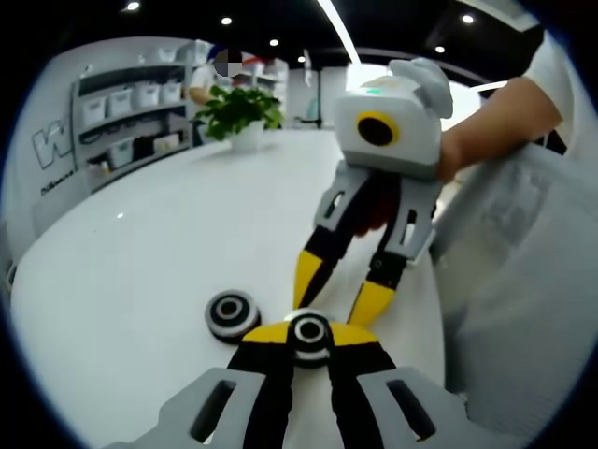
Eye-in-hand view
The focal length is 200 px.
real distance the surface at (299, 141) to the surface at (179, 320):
40 inches
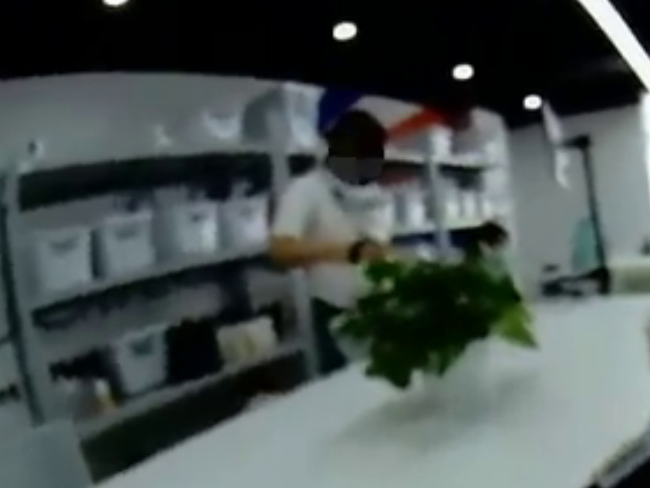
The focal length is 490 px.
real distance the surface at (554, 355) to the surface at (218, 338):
72 inches
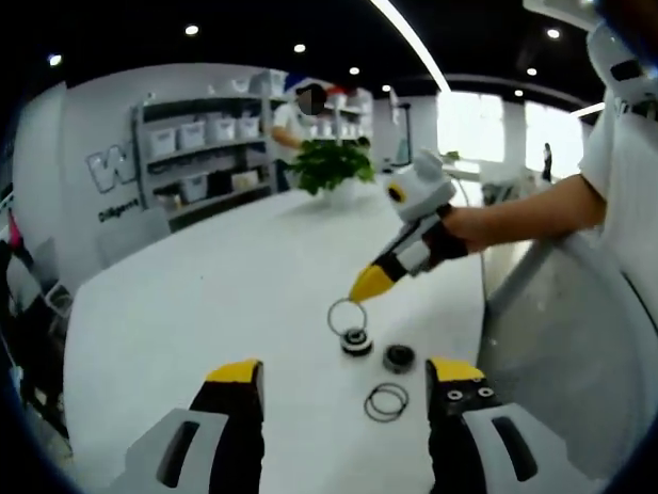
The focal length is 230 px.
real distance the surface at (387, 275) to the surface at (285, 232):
22 inches
